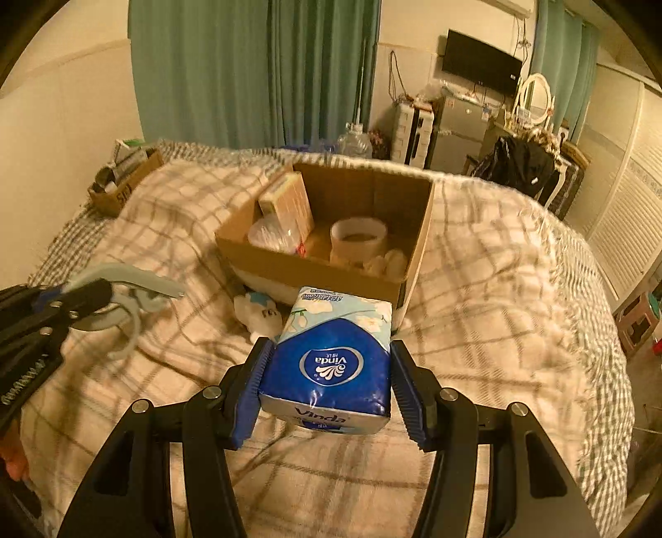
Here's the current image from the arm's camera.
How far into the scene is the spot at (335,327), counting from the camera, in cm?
10.8 centimetres

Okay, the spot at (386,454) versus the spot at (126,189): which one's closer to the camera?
the spot at (386,454)

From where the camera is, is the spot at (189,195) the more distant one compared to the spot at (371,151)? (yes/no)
no

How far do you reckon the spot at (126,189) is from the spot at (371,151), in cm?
147.1 centimetres

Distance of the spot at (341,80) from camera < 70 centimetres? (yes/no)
no

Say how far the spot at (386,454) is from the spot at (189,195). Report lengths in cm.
40.4 centimetres

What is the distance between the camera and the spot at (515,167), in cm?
90.7 centimetres

